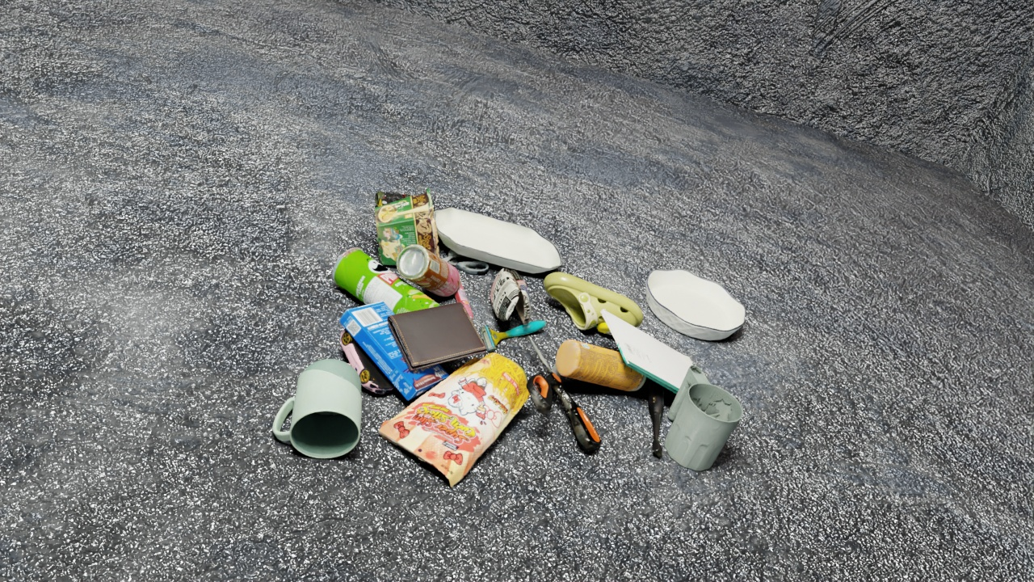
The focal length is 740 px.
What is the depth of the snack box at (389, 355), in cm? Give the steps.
Edges: (354, 307), (427, 390)
Actual span ≈ 15.9 cm
Span in the image = √((427 - 354)² + (390 - 307)²) = 111 px
Depth = focal length · actual span / span in the image = 740 · 15.9 / 111 = 106.0 cm
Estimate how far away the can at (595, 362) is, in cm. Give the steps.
Edges: (556, 355), (645, 378)
Actual span ≈ 14.6 cm
Span in the image = √((645 - 556)² + (378 - 355)²) = 92 px
Depth = focal length · actual span / span in the image = 740 · 14.6 / 92 = 117.4 cm
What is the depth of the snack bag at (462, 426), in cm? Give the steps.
Edges: (503, 355), (416, 457)
Actual span ≈ 18.4 cm
Span in the image = √((503 - 416)² + (457 - 355)²) = 134 px
Depth = focal length · actual span / span in the image = 740 · 18.4 / 134 = 101.6 cm
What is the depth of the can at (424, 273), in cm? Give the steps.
Edges: (399, 254), (458, 289)
Actual span ≈ 11.3 cm
Span in the image = √((458 - 399)² + (289 - 254)²) = 69 px
Depth = focal length · actual span / span in the image = 740 · 11.3 / 69 = 121.2 cm
